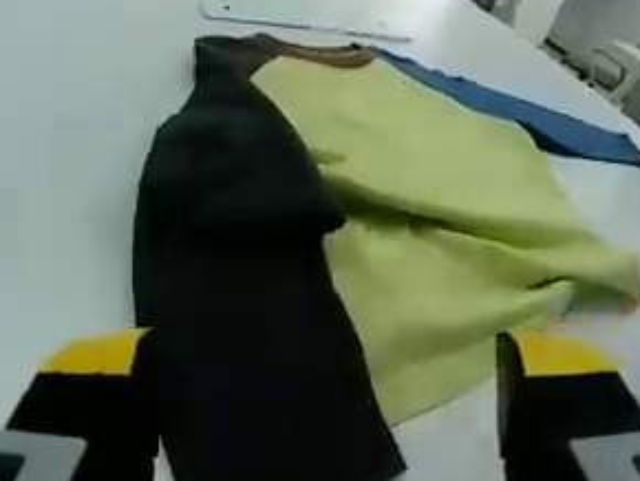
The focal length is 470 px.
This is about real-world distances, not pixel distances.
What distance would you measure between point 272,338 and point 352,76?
0.296 metres

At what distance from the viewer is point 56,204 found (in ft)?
0.707

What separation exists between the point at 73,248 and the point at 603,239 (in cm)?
40.2

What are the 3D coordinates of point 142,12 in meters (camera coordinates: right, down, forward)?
(-0.180, -0.220, 0.398)

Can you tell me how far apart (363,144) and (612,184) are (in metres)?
0.329

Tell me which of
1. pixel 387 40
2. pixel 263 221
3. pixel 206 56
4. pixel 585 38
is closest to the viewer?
pixel 263 221

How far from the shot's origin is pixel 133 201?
0.236 metres

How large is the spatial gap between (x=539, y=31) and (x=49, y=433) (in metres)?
4.750

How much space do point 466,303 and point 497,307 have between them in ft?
0.066

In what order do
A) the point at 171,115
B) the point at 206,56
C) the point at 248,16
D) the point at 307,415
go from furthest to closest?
the point at 248,16, the point at 206,56, the point at 171,115, the point at 307,415

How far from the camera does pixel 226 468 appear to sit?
15.9cm

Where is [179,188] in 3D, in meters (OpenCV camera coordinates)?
(-0.069, -0.024, 0.223)

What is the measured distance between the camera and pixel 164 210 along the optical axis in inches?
8.41

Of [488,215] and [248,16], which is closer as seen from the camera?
[488,215]

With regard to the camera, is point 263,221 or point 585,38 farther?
point 585,38

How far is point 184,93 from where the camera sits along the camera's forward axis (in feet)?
1.056

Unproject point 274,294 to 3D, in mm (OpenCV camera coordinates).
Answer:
(-21, 26, 216)

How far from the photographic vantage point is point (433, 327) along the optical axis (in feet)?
0.764

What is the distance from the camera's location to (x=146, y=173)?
230 mm

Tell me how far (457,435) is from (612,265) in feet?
0.632

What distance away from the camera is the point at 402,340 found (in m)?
0.224

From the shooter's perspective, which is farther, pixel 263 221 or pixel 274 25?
pixel 274 25

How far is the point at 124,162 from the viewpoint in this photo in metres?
0.253
